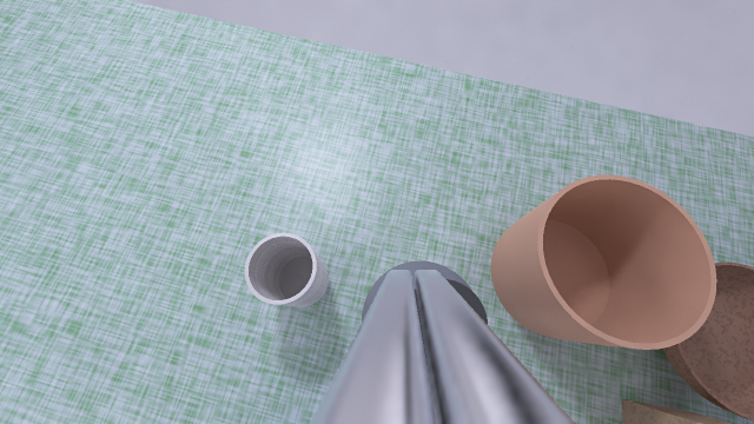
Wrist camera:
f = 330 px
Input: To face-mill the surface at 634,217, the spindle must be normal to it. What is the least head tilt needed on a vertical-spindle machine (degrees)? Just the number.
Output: 90
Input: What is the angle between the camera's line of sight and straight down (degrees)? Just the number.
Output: 18
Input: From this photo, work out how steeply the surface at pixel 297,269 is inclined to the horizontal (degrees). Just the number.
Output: 0
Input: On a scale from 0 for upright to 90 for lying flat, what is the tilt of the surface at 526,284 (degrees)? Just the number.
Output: 0
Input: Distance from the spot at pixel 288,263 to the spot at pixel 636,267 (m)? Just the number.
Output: 0.29
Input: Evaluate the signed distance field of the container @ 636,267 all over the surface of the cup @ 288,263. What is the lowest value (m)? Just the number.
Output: 0.14
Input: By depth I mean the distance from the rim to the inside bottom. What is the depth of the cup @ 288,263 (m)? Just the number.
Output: 0.07
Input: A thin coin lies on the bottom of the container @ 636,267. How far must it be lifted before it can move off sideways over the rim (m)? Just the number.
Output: 0.09
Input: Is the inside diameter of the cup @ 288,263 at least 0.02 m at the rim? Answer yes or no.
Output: Yes.
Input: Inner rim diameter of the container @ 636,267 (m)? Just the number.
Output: 0.11
